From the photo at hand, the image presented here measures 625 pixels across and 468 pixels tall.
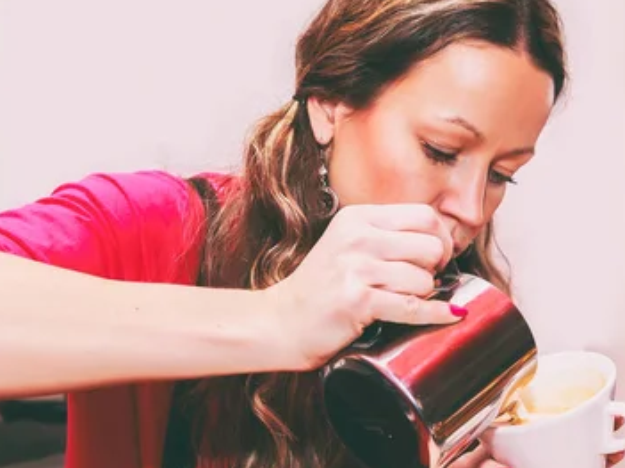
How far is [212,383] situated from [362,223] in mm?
352

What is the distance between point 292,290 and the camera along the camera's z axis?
2.31ft

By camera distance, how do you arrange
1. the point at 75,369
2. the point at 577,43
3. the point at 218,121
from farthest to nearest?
the point at 218,121 > the point at 577,43 > the point at 75,369

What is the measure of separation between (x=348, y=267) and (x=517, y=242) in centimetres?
102

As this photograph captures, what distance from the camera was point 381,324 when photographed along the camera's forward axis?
28.4 inches

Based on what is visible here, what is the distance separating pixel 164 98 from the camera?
1.96 metres

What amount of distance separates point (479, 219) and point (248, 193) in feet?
0.80

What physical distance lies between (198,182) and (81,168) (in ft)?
3.55

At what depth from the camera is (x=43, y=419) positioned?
2.04 meters

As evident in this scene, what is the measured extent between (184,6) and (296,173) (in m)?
1.03

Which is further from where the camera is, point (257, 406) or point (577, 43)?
point (577, 43)

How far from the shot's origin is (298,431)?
996 mm

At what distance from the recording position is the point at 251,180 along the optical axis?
1015mm

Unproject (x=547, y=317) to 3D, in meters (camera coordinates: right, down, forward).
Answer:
(0.37, 0.13, 1.64)

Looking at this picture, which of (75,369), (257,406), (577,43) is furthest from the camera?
(577,43)

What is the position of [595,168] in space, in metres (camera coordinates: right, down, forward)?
(0.43, -0.10, 1.60)

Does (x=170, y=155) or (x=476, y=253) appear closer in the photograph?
(x=476, y=253)

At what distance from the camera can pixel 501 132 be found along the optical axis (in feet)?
2.89

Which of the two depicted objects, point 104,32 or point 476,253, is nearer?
point 476,253

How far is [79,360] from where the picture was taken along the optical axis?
0.69 meters

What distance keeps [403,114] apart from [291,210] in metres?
0.15

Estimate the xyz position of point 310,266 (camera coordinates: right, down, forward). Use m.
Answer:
(0.00, 0.02, 0.70)

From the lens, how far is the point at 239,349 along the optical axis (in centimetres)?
70
